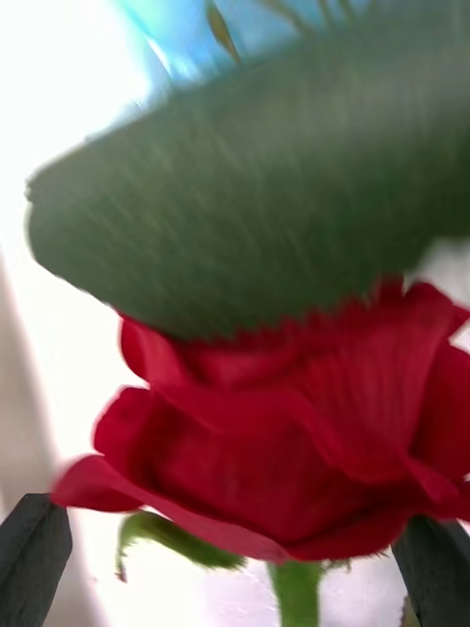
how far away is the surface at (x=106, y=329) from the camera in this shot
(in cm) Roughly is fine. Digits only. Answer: 13
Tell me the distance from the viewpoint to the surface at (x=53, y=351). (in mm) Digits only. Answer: 134
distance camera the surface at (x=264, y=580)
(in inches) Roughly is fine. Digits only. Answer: 5
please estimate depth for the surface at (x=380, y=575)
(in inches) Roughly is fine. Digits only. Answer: 5
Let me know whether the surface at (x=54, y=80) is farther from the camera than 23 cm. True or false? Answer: False
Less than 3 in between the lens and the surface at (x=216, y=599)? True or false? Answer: False
